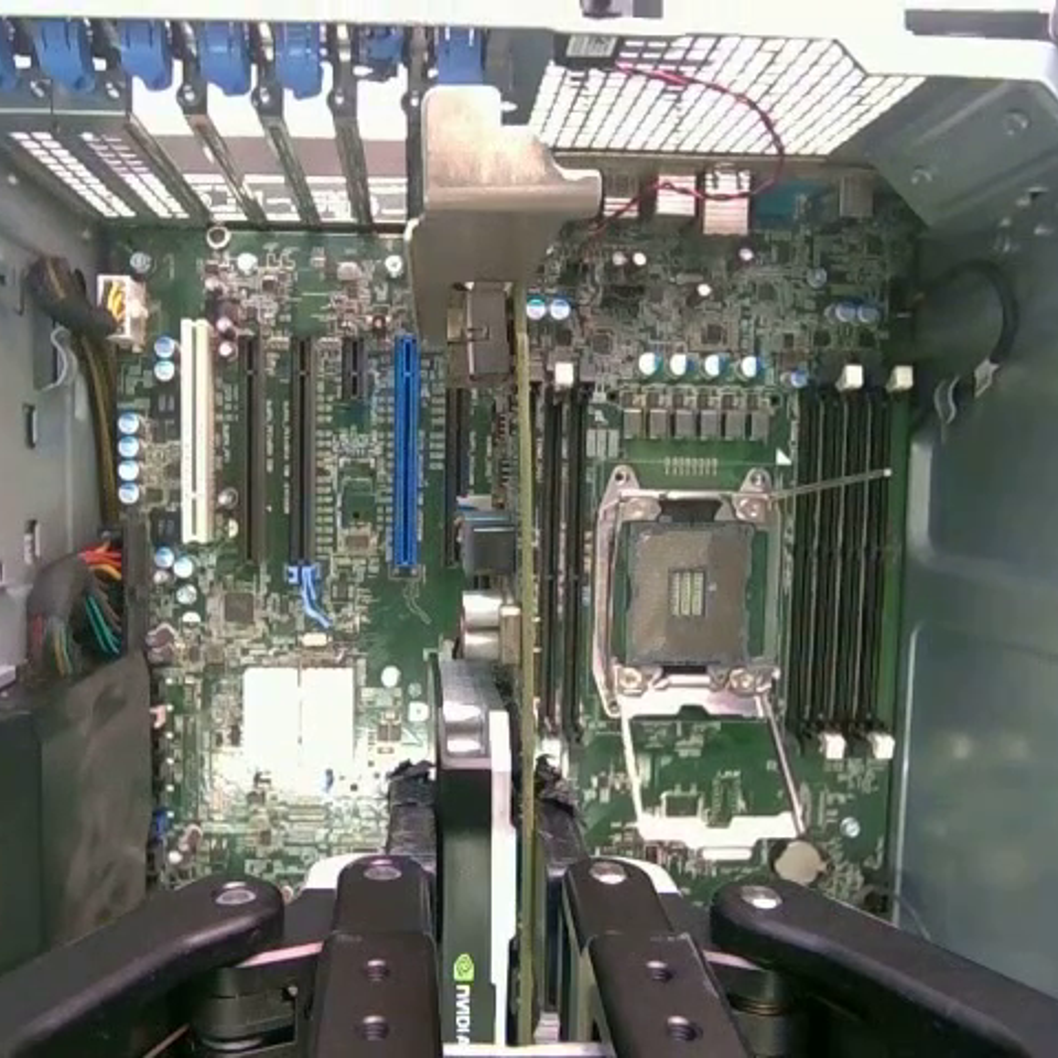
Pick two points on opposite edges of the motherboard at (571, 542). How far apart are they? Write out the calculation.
True size ~ 30.4 cm
Edge pixels: (153, 542), (898, 542)
Apparent size = 898 - 153 = 745 px
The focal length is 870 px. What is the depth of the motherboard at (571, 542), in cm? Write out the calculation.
Depth = focal length * true size / apparent size = 870 * 30.4 / 745 = 35.5 cm
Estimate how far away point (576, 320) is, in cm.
34.7
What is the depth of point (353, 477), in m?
0.349
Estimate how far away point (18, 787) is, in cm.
23.2
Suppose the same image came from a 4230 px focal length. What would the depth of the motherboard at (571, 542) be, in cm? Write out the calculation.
Depth = focal length * true size / apparent size = 4230 * 30.4 / 745 = 172.6 cm
